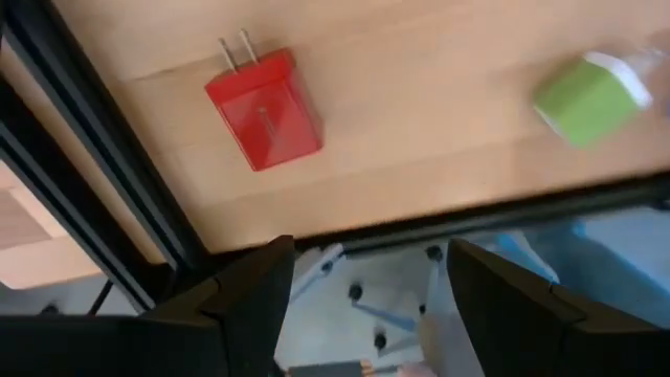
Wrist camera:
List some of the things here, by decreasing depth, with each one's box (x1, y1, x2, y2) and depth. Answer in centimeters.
1. red power adapter: [205, 30, 322, 171]; 18.3 cm
2. green and white bottle: [534, 49, 665, 147]; 16.8 cm

